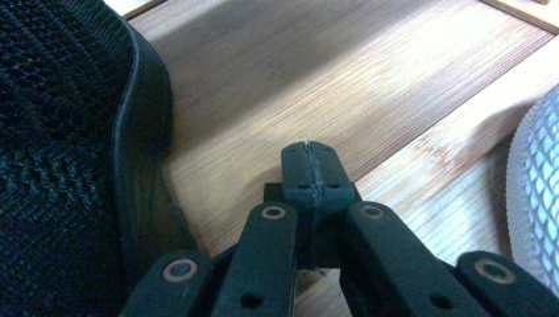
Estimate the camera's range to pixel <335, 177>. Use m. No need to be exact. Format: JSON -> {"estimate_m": 0.08}
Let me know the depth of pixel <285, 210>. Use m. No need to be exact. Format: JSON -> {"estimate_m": 0.07}
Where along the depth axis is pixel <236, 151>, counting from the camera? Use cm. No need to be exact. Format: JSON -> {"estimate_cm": 13}
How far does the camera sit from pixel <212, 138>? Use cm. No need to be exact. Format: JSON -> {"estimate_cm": 14}
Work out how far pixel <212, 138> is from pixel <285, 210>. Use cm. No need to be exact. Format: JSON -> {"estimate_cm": 8}
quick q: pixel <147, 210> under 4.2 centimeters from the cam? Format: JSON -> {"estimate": false}
